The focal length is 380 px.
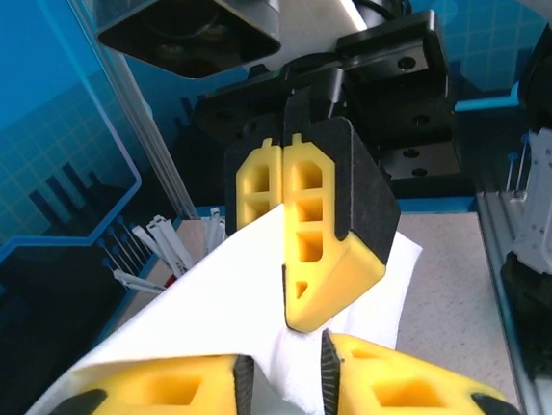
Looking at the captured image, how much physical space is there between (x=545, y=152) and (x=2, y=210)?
0.752 metres

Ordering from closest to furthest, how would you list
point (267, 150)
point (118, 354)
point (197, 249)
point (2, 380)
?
point (118, 354), point (267, 150), point (2, 380), point (197, 249)

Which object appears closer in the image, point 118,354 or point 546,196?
point 118,354

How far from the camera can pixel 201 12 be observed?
92 mm

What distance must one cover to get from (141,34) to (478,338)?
624 mm

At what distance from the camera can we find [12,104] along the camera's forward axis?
0.624 metres

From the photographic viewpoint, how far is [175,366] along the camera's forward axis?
72mm

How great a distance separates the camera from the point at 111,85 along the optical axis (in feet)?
2.718

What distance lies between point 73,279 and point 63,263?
4.0 centimetres

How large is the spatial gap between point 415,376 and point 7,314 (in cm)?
71.5

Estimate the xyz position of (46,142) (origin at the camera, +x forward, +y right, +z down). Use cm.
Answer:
(67.9, -41.3, -11.7)

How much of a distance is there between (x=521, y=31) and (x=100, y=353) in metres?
0.758

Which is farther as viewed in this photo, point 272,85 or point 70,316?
point 70,316

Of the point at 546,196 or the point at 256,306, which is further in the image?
the point at 546,196

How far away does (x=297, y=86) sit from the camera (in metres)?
0.134

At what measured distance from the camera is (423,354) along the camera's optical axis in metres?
0.560

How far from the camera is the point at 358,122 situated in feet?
0.458

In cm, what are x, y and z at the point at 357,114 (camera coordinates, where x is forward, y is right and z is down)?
(13.9, 3.0, -3.4)

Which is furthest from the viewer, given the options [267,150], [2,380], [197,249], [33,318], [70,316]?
[197,249]

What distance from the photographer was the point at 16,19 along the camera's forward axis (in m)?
0.636

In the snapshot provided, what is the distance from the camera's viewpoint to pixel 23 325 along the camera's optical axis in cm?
62.4

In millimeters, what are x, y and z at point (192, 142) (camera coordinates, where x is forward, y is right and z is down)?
(916, -203, -157)

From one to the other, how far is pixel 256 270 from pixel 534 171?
417 mm
